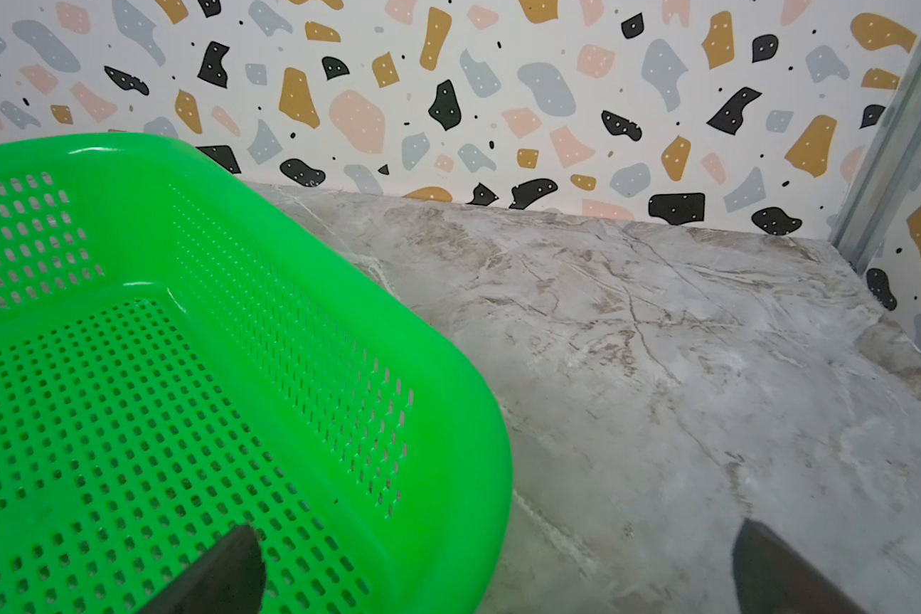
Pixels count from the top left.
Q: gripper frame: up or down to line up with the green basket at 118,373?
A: down
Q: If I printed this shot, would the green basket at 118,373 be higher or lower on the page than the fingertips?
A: higher
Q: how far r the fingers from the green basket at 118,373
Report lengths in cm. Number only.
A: 27.8
